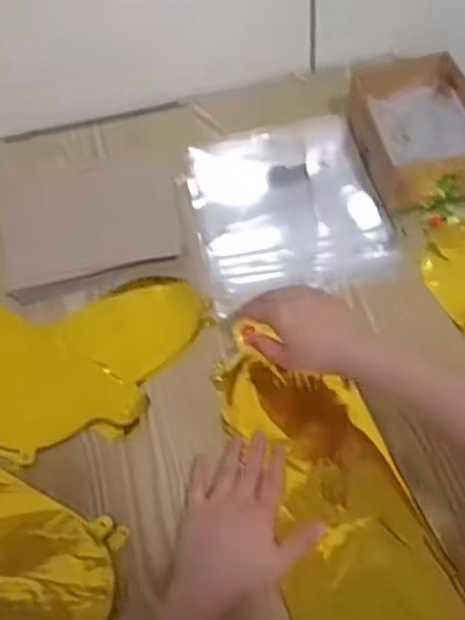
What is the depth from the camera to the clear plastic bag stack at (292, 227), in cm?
72.2
